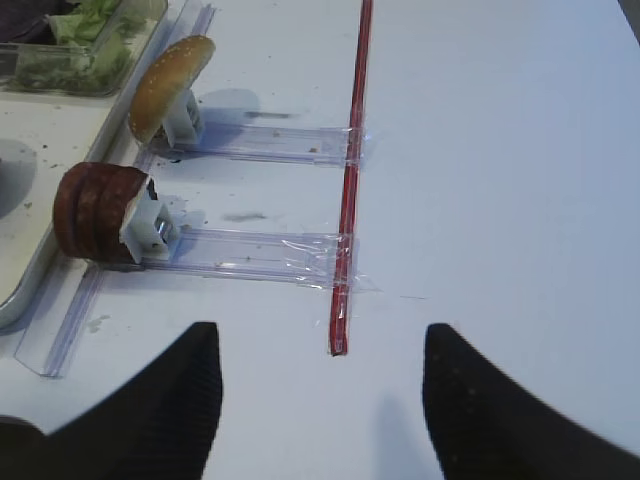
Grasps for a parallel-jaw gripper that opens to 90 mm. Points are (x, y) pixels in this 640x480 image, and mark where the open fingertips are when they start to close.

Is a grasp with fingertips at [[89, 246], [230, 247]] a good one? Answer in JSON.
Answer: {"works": false, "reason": "finger_hits_object"}

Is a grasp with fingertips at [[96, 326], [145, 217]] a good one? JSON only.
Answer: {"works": false, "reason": "finger_hits_object"}

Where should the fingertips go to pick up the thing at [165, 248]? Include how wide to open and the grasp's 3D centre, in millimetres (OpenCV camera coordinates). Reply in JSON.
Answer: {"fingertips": [[42, 255], [176, 191]], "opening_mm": 89, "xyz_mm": [-135, -2, 317]}

